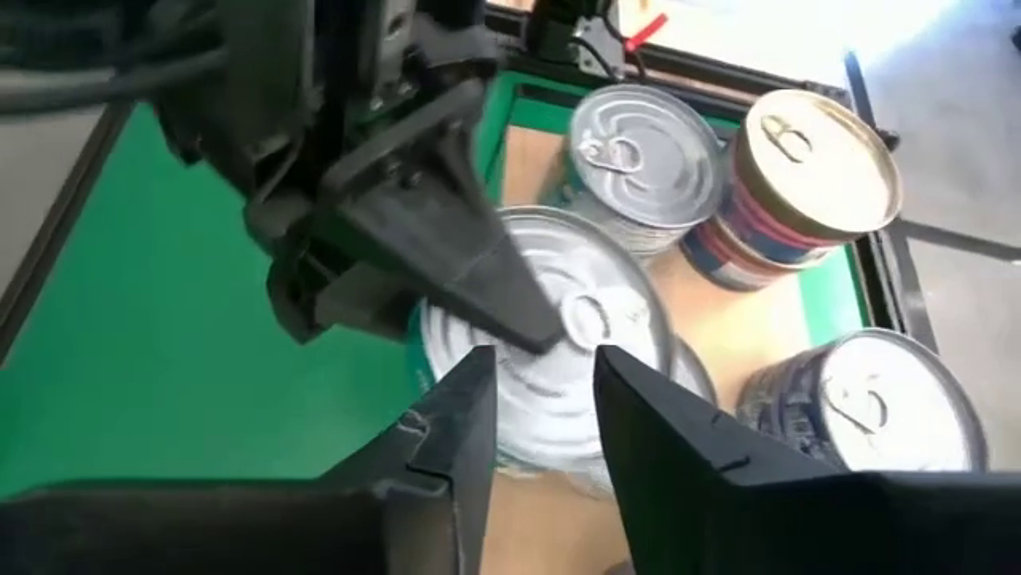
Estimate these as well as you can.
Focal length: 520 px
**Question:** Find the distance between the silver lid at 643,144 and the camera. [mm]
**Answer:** About 265 mm.

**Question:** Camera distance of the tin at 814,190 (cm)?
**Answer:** About 24.8 cm.

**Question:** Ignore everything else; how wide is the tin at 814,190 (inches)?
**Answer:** About 3.6 in.

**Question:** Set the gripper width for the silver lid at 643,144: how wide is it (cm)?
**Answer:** About 8.4 cm.

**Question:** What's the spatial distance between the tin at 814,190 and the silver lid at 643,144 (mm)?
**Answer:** About 84 mm.

